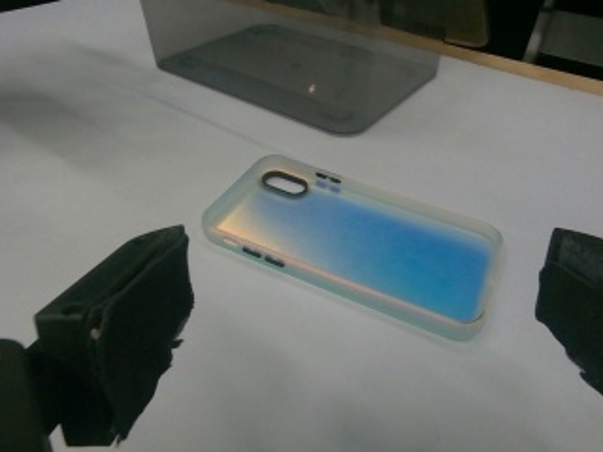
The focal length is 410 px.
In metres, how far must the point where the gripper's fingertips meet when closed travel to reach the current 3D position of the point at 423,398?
0.080

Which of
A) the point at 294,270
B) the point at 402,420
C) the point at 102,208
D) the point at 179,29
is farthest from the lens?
the point at 179,29

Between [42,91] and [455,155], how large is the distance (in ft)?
1.101

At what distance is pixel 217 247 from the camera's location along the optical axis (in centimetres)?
21.6

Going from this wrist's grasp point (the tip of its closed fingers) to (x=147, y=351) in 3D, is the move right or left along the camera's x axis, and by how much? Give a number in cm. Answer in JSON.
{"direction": "left", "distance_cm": 4.1}

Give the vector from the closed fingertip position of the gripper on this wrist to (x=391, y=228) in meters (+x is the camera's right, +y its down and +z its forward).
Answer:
(0.035, -0.005, 0.111)

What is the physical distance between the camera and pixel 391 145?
28.7 centimetres

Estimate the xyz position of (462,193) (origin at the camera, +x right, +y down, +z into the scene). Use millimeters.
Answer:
(99, -20, 247)

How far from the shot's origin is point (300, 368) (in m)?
0.165

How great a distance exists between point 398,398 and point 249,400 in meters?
0.057

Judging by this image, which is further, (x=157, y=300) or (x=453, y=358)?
(x=453, y=358)

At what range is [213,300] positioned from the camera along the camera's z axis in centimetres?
19.1

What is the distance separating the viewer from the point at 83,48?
0.422 meters

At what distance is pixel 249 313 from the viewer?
18.5cm

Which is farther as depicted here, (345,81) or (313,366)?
(345,81)

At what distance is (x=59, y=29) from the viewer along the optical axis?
467mm

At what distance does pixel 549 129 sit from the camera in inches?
12.04

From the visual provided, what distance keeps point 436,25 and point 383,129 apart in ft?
0.380

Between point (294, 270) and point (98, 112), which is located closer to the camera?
point (294, 270)

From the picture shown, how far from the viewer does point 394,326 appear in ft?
0.585

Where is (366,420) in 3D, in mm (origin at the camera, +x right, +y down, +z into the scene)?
(24, 72, 149)

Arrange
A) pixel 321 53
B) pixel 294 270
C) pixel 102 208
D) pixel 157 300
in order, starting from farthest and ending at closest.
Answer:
pixel 321 53 > pixel 102 208 > pixel 294 270 > pixel 157 300

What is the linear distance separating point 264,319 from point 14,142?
23.4 cm

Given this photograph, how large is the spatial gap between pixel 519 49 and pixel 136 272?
184.8 cm

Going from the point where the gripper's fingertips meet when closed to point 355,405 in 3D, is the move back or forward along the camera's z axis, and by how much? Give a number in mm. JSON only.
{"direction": "forward", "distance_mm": 41}

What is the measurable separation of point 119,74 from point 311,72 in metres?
0.201

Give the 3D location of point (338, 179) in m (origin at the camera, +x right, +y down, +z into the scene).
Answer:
(0.023, -0.029, 0.255)
